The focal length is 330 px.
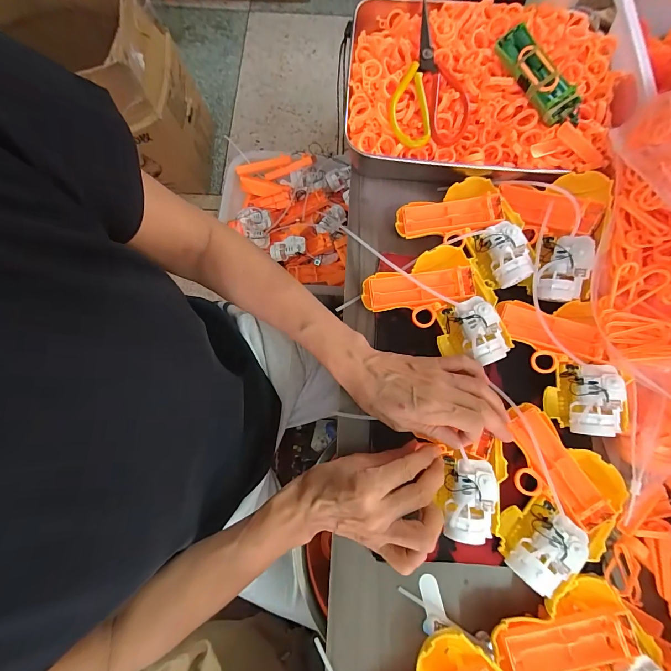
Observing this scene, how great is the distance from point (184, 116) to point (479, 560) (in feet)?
4.21

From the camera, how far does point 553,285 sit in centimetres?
34.3

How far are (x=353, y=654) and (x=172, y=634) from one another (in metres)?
0.16

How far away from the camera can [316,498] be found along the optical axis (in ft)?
0.95

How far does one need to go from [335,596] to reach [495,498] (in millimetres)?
180

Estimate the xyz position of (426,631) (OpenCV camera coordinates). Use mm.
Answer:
(84, 273, 302)

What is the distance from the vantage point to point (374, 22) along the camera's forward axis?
16.84 inches

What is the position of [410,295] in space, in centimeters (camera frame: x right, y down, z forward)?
(8.4, -4.4, 36.3)

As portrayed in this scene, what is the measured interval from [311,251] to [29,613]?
574 millimetres

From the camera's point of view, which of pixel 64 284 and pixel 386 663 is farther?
pixel 386 663

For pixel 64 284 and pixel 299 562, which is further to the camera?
pixel 299 562

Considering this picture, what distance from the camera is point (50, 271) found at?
0.17m

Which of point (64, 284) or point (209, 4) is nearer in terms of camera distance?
point (64, 284)

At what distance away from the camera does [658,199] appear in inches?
11.95

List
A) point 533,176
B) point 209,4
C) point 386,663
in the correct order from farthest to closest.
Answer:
point 209,4, point 533,176, point 386,663

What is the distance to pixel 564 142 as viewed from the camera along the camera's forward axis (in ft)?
1.17

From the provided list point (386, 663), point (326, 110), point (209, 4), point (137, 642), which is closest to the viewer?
point (137, 642)

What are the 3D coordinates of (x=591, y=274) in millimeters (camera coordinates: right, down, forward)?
(264, -63, 337)

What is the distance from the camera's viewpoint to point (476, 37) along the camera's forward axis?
1.264 ft

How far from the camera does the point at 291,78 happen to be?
4.306 ft

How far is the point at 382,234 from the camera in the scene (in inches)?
15.98

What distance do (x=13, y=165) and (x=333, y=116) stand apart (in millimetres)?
1321

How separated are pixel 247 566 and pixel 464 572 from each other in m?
0.21
